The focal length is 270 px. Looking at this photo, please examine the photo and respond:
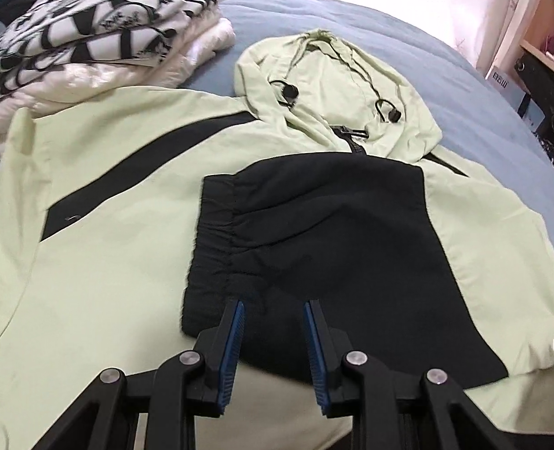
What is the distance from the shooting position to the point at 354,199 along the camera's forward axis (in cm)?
20.9

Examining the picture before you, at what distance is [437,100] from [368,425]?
0.515 metres

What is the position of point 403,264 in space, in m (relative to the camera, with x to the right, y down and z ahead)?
(0.096, 0.029, 0.187)

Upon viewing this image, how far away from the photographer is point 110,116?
0.199 meters

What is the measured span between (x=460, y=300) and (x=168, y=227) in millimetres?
231

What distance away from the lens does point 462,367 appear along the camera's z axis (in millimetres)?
144

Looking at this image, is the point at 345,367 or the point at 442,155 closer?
the point at 345,367

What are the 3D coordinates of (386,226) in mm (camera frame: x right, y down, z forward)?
(86, 1, 202)

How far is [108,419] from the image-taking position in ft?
0.133

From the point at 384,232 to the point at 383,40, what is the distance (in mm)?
655

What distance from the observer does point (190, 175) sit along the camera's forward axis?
0.661ft

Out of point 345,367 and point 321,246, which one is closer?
point 345,367

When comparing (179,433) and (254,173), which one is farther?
(254,173)

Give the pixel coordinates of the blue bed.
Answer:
(501, 153)

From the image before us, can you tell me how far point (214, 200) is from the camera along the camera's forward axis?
0.627ft

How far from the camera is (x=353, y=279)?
0.177 metres

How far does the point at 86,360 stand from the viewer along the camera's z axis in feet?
0.381

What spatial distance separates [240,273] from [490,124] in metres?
0.594

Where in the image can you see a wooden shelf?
(550, 10)

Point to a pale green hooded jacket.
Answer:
(105,228)
